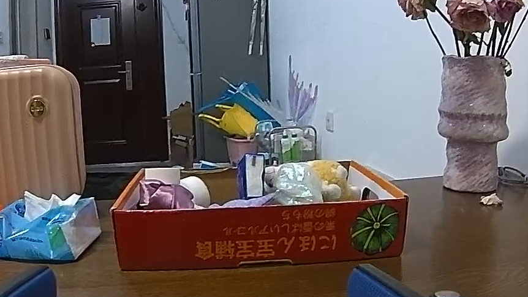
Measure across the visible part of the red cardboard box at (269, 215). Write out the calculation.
Physical size: about 33.0 cm
Endpoints: (112, 223), (409, 209)
Size in pixels = sqrt((409 - 112)^2 + (223 - 209)^2) = 297 px
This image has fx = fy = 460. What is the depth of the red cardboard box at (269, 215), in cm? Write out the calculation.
Depth = focal length * physical size / size in pixels = 460 * 33.0 / 297 = 51.1 cm
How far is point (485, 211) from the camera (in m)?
0.61
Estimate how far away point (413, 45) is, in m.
1.29
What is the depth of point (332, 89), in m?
2.05
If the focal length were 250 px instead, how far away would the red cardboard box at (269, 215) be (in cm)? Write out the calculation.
Depth = focal length * physical size / size in pixels = 250 * 33.0 / 297 = 27.8 cm
